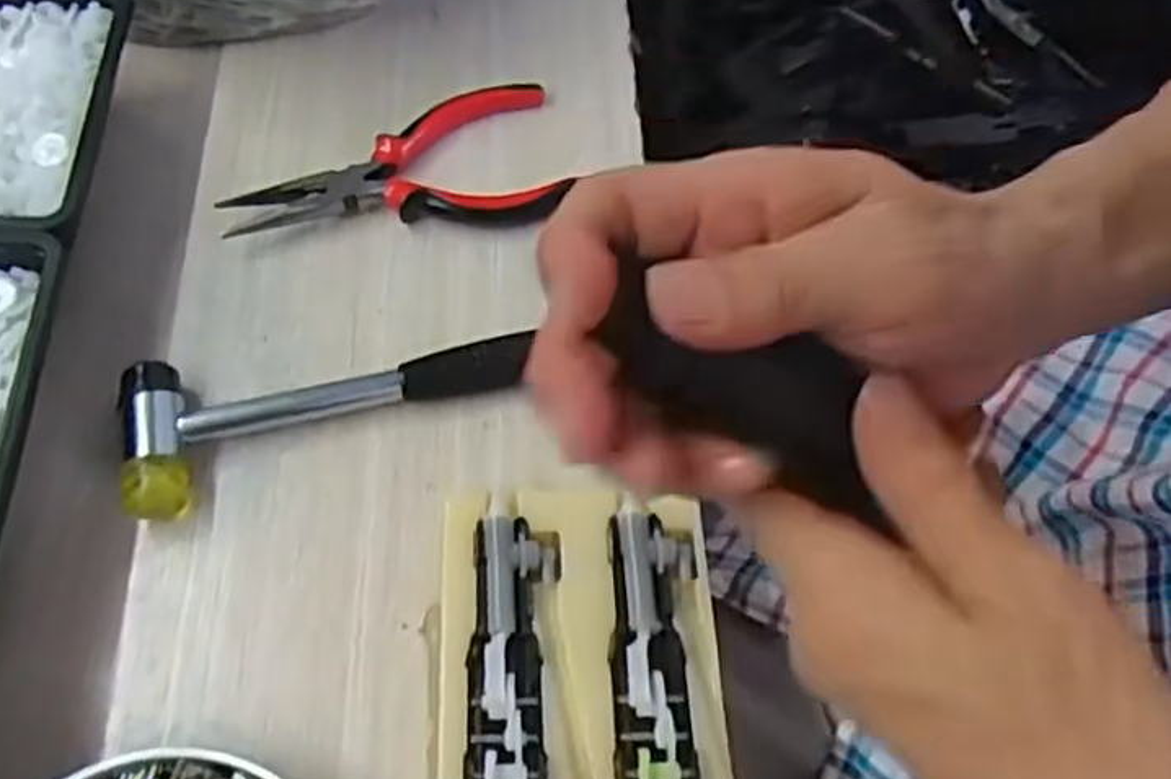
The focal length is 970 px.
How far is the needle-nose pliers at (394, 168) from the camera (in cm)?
44.4
